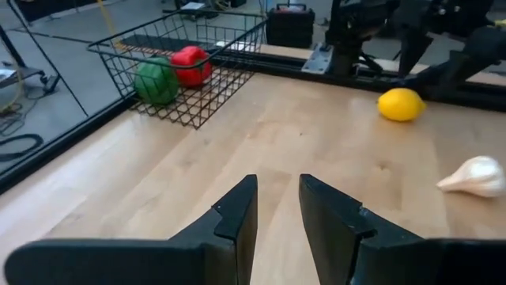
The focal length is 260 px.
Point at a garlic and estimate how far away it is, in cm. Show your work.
Pixel: (477, 178)
Edge pixels: (471, 158), (471, 193)
Size in pixels = 193 − 158 = 35 px
Real size ≈ 4.2 cm
Depth = focal length × real size ÷ size in pixels = 260 × 4.2 ÷ 35 = 31.2 cm
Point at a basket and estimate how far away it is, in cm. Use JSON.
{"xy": [175, 94], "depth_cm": 49.8}
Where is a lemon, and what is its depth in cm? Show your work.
Pixel: (401, 105)
Edge pixels: (401, 88), (401, 120)
Size in pixels = 120 − 88 = 32 px
Real size ≈ 5.4 cm
Depth = focal length × real size ÷ size in pixels = 260 × 5.4 ÷ 32 = 43.9 cm
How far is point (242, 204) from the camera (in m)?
0.077
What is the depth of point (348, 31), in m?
0.463
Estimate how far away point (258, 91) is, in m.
0.537
